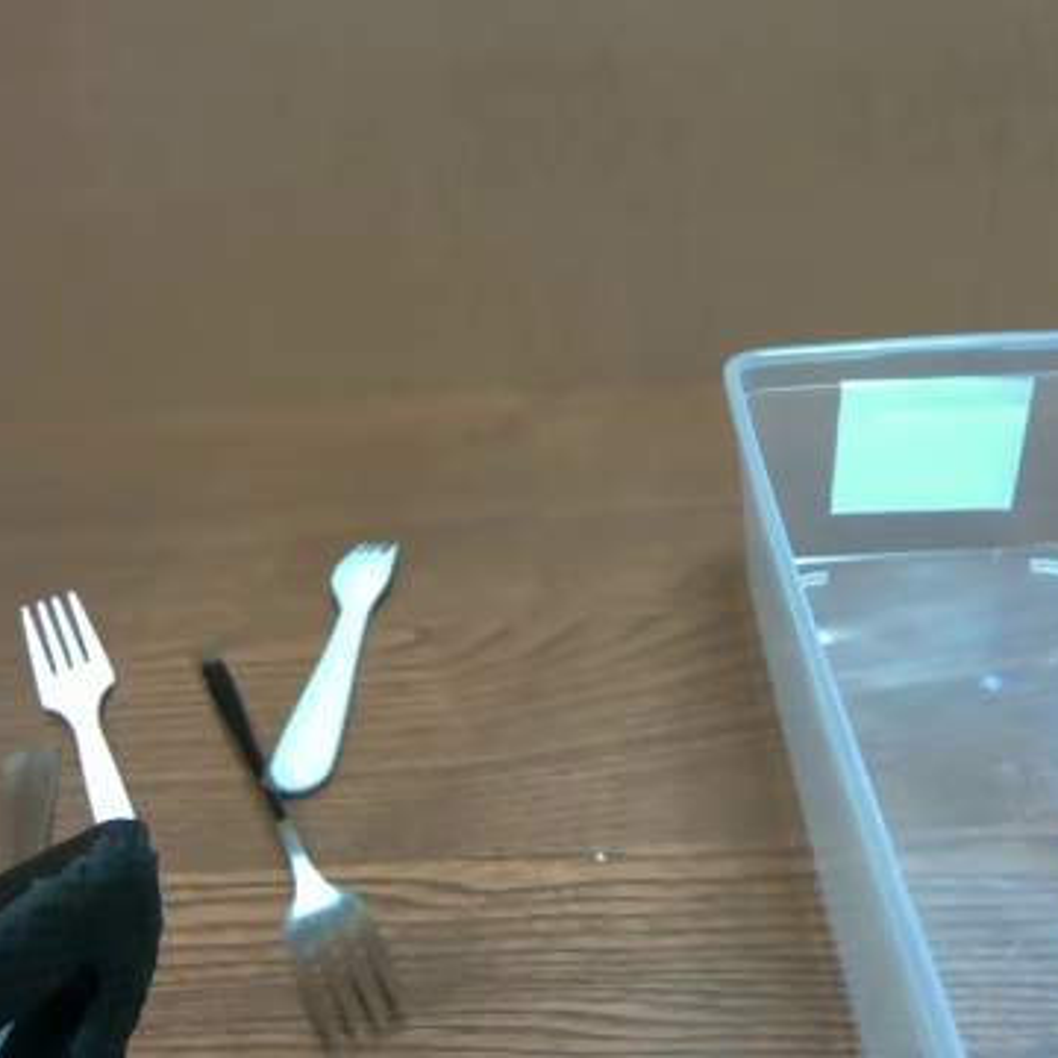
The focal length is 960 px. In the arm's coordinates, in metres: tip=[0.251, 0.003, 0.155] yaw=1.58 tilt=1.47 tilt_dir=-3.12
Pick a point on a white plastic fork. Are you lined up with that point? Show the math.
White plastic fork: at (74, 674)
Spot straight below the gripper: below the image
Gap right in the image ≈ -0.230 m
Gap up in the image ≈ 0.231 m
Image right, in the arm's axes = (cos(yaw), sin(yaw)) = (cos(1.58), sin(1.58)) = (-0.009, 1.000)
Image up, in the arm's axes = (-sin(yaw), cos(yaw)) = (-1.000, -0.009)
Move = gap right × image right + gap up × image up = -0.230 × (-0.009, 1.000) + 0.231 × (-1.000, -0.009) = (-0.229, -0.232) m
Goal = tip + move = (0.251, 0.003) + (-0.229, -0.232) = (0.022, -0.229) m
Distance to move = √((-0.229)² + (-0.232)²) = 0.326 m
Lined up (within 0.02 m)? 0.326 ≥ 0.02, so no
